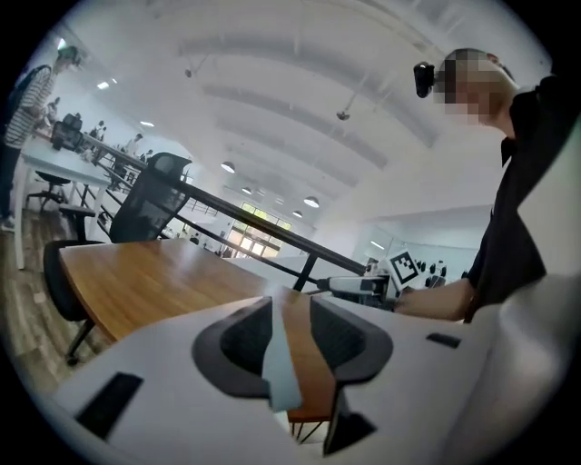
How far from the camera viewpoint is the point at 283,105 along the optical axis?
8.625 feet

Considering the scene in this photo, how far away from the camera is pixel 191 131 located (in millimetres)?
3213

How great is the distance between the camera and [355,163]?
347.4cm

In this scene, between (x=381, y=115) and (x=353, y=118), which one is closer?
(x=381, y=115)

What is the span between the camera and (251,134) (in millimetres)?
3908

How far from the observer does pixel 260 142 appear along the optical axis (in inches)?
162.84

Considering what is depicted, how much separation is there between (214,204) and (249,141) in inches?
184.52

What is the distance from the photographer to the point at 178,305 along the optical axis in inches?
9.52

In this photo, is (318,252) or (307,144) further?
(307,144)

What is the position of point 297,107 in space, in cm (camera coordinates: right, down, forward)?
(14.7, -286.6, 253.7)

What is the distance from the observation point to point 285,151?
419.0 centimetres

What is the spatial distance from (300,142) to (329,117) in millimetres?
1210

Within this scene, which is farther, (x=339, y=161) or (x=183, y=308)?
(x=339, y=161)

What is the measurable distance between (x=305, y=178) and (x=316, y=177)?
500 mm

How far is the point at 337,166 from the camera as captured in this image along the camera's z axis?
393.8 cm

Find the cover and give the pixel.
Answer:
(279,364)

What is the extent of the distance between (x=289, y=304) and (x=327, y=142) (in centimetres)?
392.1

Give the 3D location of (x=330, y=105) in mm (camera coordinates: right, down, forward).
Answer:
(825, -2592, 2182)
